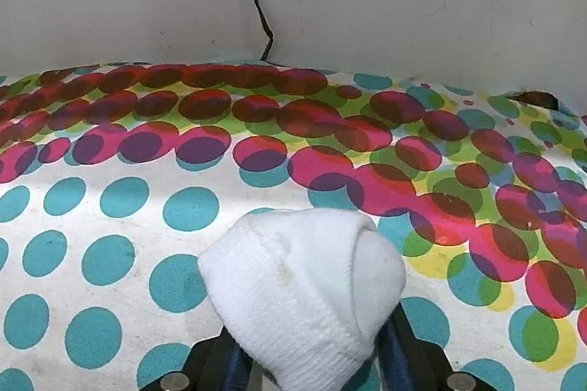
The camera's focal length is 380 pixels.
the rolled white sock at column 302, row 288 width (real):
4.5 centimeters
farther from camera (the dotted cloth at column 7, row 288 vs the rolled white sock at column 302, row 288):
The dotted cloth
